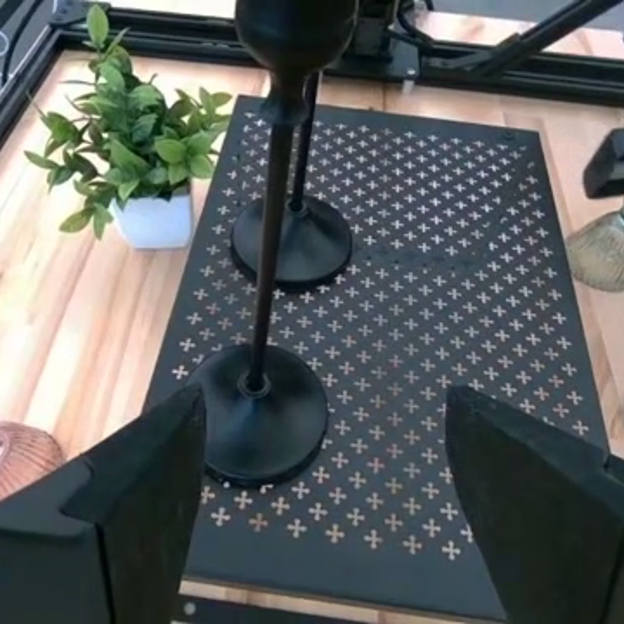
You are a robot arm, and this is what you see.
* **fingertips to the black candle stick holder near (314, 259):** 7.8 inches
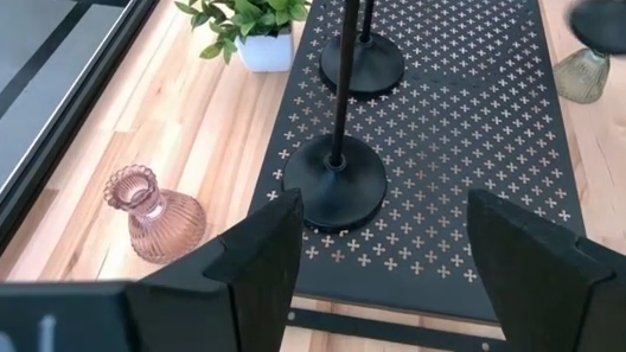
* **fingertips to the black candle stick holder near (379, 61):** 8.1 inches
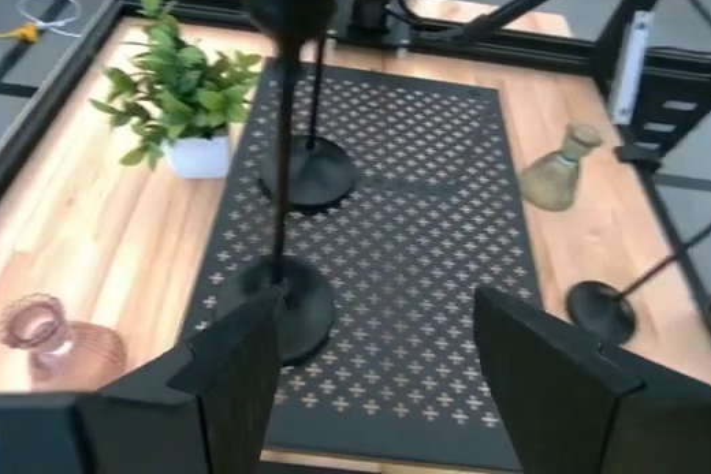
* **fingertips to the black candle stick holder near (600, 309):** 16.2 inches
